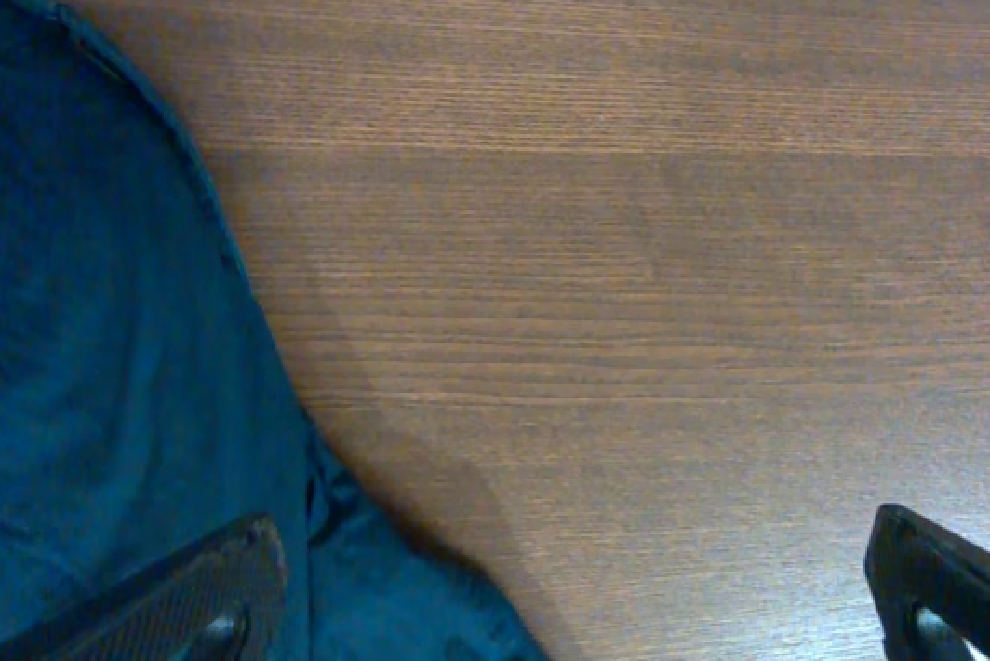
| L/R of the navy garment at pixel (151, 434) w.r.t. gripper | left |
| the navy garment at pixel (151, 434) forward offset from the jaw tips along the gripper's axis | 10.1 cm |
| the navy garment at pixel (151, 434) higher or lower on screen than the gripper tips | higher |
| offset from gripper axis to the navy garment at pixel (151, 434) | 15.0 cm left, 5.5 cm down |
